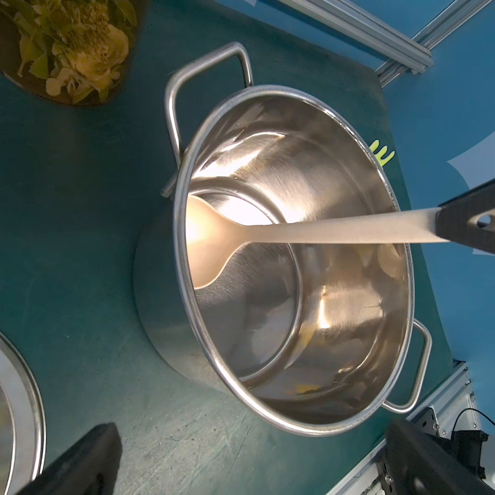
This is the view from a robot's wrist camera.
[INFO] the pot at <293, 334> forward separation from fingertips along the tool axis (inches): 9.8
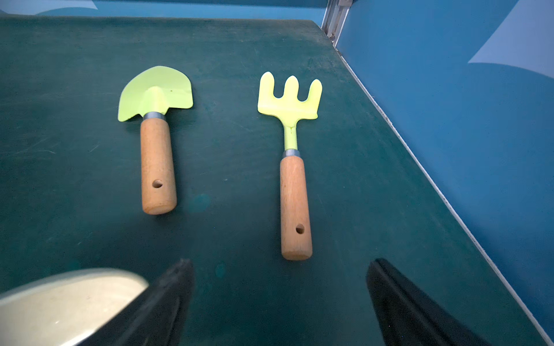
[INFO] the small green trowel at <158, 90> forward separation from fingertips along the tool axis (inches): 6.5
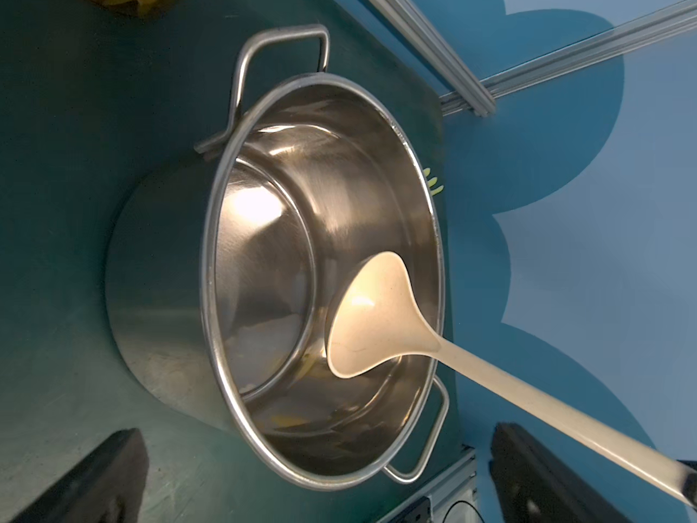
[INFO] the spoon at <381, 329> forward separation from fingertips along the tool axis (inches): 5.7
